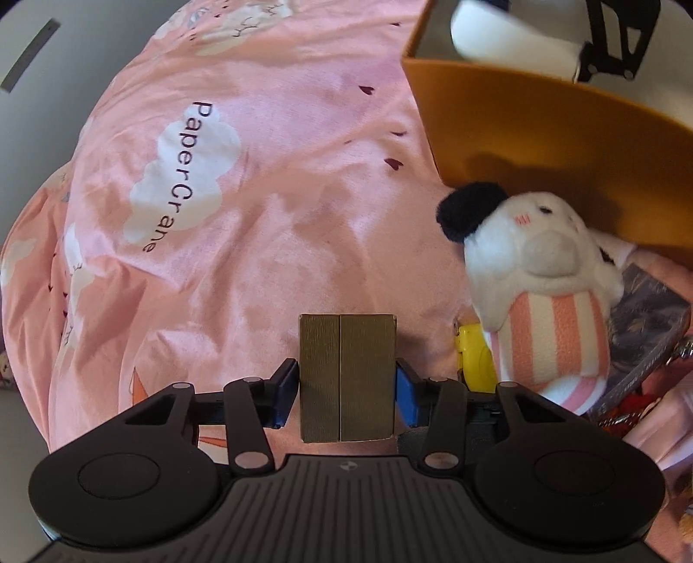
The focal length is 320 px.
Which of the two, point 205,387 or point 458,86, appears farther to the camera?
point 205,387

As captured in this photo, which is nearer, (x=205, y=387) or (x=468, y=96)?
(x=468, y=96)

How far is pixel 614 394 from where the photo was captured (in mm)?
118

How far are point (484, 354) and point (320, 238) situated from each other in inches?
5.26

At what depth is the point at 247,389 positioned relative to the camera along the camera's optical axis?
9.6 cm

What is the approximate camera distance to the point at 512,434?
6.5cm

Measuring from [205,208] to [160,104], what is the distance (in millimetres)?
152

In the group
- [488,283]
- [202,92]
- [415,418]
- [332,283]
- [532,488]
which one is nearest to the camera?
[532,488]

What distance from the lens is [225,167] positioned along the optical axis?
294 mm

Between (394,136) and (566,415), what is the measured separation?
0.770ft

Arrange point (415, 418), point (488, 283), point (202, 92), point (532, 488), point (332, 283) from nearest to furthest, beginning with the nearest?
point (532, 488) < point (415, 418) < point (488, 283) < point (332, 283) < point (202, 92)

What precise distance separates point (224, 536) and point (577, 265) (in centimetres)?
14.6

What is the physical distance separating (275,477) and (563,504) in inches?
2.24

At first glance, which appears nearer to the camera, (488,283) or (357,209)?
(488,283)

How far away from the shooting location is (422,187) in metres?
0.214

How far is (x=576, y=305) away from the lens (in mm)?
107

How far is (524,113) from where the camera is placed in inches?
4.59

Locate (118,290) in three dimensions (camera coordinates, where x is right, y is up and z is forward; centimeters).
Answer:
(-24.1, -0.2, 28.1)

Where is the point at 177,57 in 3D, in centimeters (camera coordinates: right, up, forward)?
(-25.2, 34.5, 34.3)

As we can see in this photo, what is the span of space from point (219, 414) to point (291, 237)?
0.524ft

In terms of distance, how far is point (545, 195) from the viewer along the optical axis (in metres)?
0.136

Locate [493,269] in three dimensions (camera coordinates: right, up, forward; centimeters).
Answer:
(6.4, 0.9, 13.3)

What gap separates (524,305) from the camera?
0.116 meters
